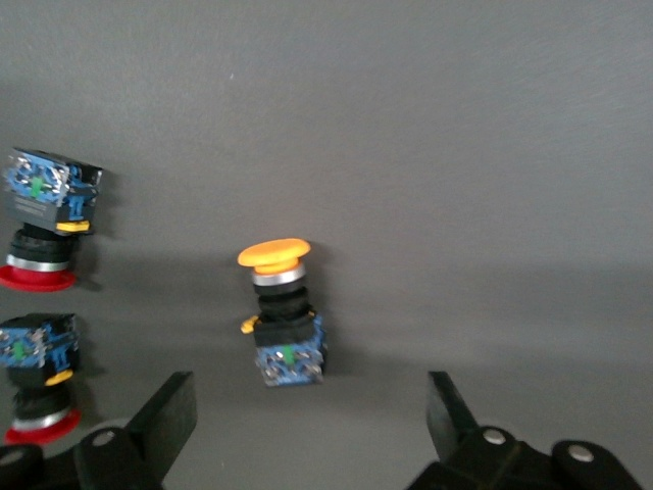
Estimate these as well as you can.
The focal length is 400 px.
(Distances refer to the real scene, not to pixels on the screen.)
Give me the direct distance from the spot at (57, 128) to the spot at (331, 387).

approximately 23.0 centimeters

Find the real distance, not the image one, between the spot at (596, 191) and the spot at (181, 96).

approximately 23.6 centimeters

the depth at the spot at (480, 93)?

approximately 20.8 centimeters

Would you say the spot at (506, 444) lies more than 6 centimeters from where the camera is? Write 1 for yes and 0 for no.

1

